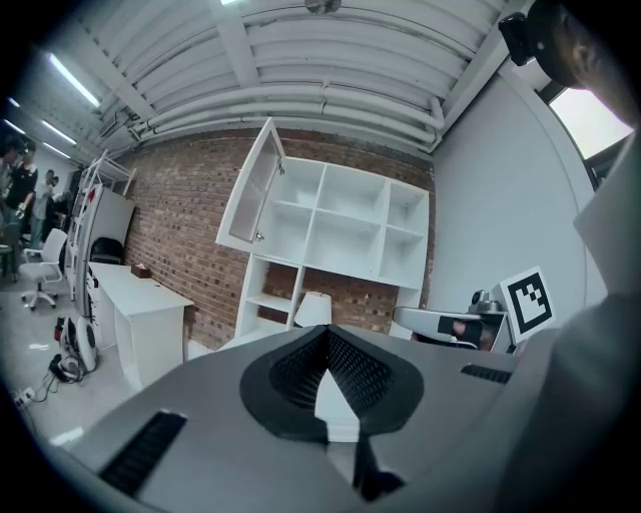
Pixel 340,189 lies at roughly 107 cm from the camera.
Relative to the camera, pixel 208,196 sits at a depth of 114 cm.
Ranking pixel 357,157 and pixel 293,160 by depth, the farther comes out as pixel 357,157.
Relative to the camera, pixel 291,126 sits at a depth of 123 cm.
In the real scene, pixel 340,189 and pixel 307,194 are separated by 24 cm, point to point.
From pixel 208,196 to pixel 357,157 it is 139 cm.
